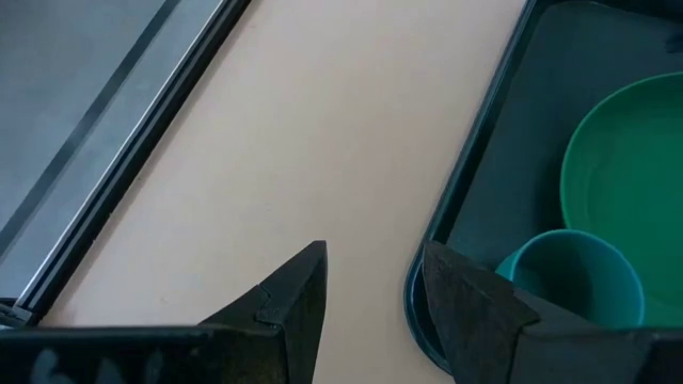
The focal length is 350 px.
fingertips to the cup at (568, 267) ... 242 millimeters
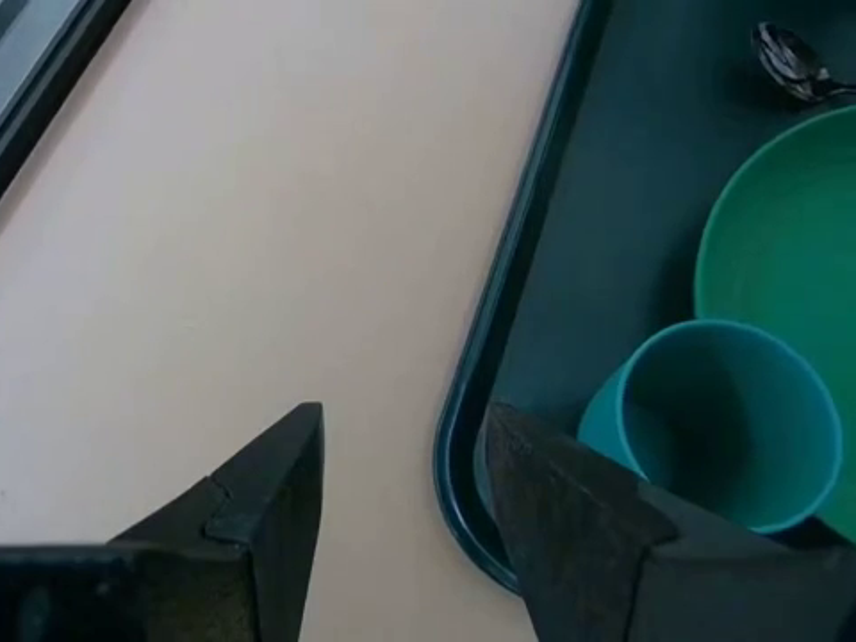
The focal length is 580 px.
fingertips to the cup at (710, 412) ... 241 millimeters
